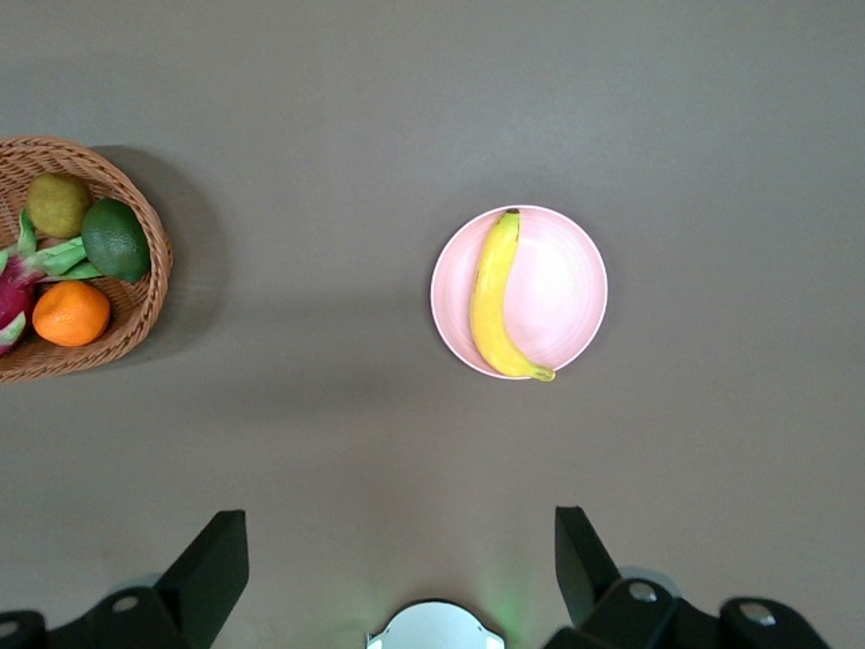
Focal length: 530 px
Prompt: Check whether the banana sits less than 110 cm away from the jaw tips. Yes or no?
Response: Yes

